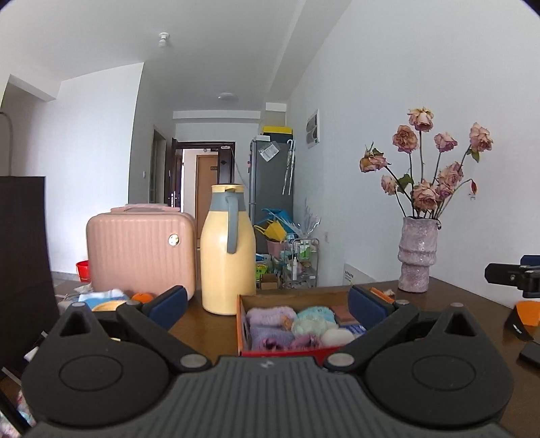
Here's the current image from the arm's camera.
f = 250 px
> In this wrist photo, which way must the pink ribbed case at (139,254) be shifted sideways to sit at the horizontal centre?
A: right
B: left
A
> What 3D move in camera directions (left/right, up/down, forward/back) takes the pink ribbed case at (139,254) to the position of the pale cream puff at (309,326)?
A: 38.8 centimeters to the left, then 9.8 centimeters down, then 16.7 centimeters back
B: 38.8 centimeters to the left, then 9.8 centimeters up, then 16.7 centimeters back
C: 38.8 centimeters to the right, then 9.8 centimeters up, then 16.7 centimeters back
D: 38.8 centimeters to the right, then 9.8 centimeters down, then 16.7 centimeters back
D
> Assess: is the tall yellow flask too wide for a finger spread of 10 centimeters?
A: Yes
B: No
A
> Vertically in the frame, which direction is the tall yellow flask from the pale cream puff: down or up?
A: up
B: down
A
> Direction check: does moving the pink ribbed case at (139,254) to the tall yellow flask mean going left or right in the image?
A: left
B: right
B
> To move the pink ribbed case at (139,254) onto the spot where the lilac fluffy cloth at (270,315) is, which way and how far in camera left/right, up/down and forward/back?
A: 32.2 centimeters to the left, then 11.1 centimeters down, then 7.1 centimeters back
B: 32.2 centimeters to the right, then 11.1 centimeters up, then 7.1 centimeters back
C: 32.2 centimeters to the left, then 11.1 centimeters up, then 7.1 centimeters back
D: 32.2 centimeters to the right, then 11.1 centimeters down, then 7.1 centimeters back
D
